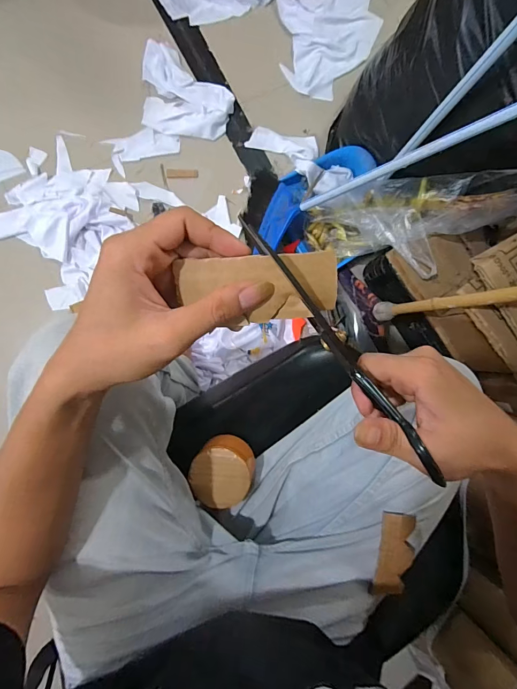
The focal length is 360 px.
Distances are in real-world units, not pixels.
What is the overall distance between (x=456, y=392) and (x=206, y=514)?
1.173ft

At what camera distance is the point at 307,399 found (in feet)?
1.88

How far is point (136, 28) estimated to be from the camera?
3.048 feet

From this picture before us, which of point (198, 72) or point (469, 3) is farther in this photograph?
point (198, 72)

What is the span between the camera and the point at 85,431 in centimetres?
27.4

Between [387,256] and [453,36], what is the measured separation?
411 millimetres

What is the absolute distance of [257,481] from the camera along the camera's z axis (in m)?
0.52

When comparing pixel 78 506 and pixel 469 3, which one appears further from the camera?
pixel 469 3

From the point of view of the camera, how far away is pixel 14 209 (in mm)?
866

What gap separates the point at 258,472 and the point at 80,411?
12.82 inches

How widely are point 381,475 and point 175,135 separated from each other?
3.064 ft

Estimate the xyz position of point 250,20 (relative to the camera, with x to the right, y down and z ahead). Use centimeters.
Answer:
(-2.2, -90.8, 96.3)

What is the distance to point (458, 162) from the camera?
721 millimetres

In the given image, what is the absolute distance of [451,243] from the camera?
0.84 m

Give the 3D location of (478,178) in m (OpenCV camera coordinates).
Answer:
(0.458, -0.348, 0.726)

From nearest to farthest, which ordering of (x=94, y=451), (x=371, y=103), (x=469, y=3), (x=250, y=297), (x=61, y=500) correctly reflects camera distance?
(x=250, y=297) < (x=61, y=500) < (x=94, y=451) < (x=469, y=3) < (x=371, y=103)

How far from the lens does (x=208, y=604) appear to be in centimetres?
39.6

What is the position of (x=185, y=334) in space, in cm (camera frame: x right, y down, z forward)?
(-4.2, -0.7, 21.2)

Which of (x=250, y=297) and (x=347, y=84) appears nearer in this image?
(x=250, y=297)

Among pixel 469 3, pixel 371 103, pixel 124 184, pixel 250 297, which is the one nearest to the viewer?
pixel 250 297

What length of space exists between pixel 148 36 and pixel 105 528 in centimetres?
116.4

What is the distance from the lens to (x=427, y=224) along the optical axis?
0.78 m

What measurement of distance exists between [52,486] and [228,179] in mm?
855
